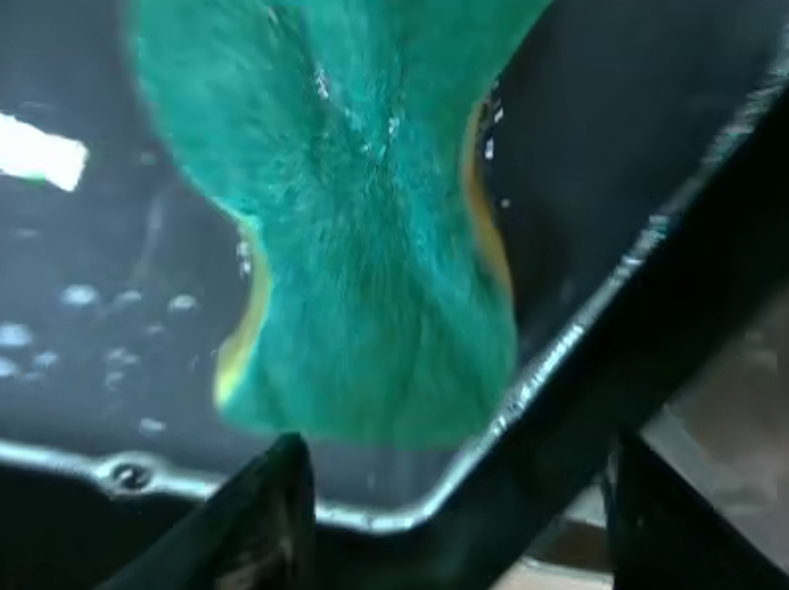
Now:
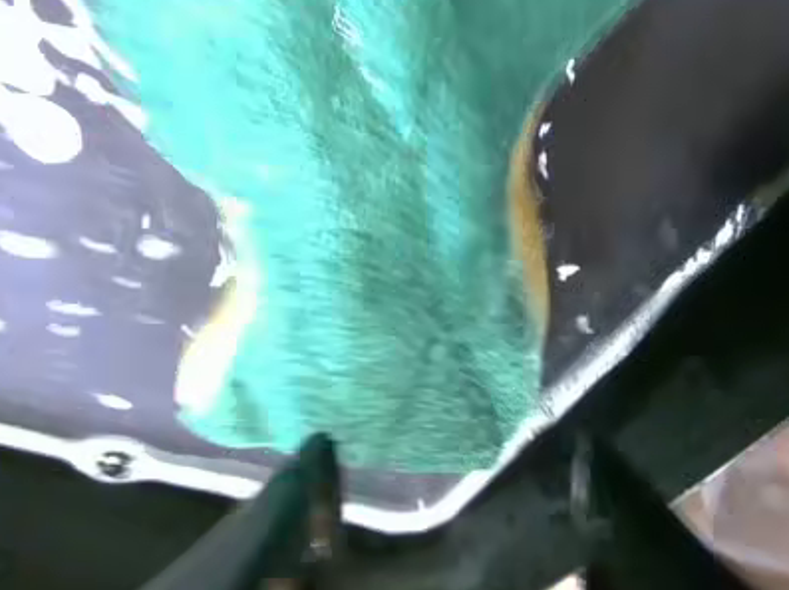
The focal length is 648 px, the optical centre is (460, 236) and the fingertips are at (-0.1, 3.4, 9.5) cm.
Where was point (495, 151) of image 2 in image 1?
[447, 154]
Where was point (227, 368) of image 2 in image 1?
[250, 363]
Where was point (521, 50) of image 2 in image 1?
[454, 77]
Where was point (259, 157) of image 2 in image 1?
[267, 179]
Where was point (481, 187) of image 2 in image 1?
[440, 185]
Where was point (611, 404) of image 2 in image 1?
[569, 388]
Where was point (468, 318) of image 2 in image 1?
[445, 297]
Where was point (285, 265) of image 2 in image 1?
[294, 266]
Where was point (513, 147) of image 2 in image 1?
[461, 149]
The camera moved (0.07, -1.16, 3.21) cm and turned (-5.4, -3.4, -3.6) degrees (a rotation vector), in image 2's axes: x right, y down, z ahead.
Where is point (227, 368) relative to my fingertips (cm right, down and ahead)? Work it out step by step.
Match in image 1: (250, 363)
Lens distortion: small
With the camera's turn undone = (250, 363) rotated by (5.4, 3.4, 3.6) degrees = (289, 287)
Shift in y = 287 − 368 = -81 px
Pixels from centre = 287 − 236 = 51 px
Depth = (focal length × move down − pixels from centre × move ahead) / shift = (648 × (-1.16) − 51 × 3.21) / (-81) = (-751.68 − 163.71) / (-81) = -915.39 / (-81) = 11.3 cm
Right of the camera = (x − centre x) × depth / focal length = (227 − 460) × 11.3 / 648 = -4.1 cm
Down from the camera = (y − centre y) × depth / focal length = (368 − 236) × 11.3 / 648 = 2.3 cm
Offset = (right, down, depth) − fingertips = (-4.1, 2.3, 11.3) − (-0.1, 3.4, 9.5) = (-4.0, -1.1, 1.8) cm
Between the fingers? no
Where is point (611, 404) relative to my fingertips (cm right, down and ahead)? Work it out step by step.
Match in image 1: (569, 388)
Lens distortion: small
With the camera's turn undone = (569, 388) rotated by (5.4, 3.4, 3.6) degrees = (599, 334)
Shift in y = 334 − 404 = -70 px
Pixels from centre = 334 − 236 = 98 px
Depth = (focal length × move down − pixels from centre × move ahead) / shift = (648 × (-1.16) − 98 × 3.21) / (-70) = (-751.68 − 314.58) / (-70) = -1066.26 / (-70) = 15.2 cm
Right of the camera = (x − centre x) × depth / focal length = (611 − 460) × 15.2 / 648 = 3.5 cm
Down from the camera = (y − centre y) × depth / focal length = (404 − 236) × 15.2 / 648 = 3.9 cm
Offset = (right, down, depth) − fingertips = (3.5, 3.9, 15.2) − (-0.1, 3.4, 9.5) = (3.6, 0.5, 5.7) cm
Between the fingers? no
